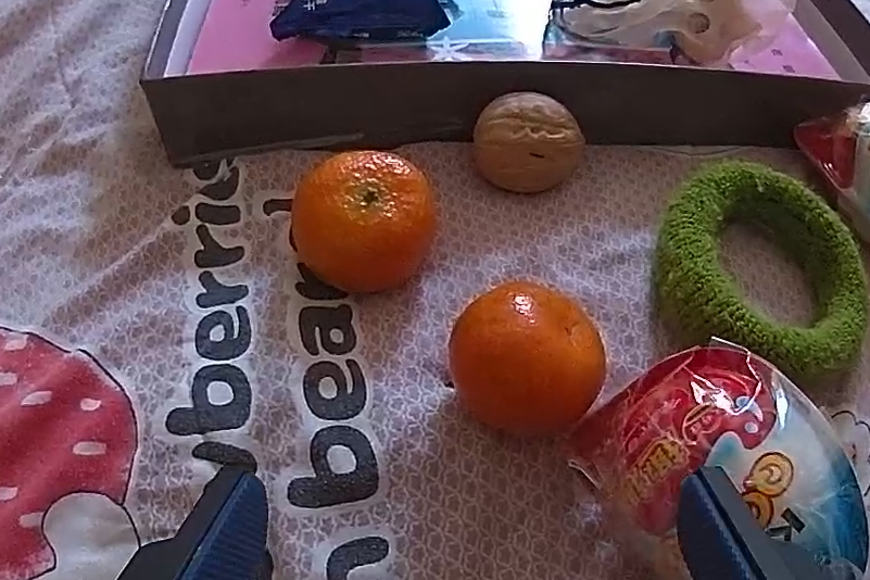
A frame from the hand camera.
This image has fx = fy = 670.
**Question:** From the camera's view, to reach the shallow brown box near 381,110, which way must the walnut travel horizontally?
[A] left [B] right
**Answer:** [A] left

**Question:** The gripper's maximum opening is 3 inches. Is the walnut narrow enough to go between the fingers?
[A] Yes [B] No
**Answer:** [A] Yes

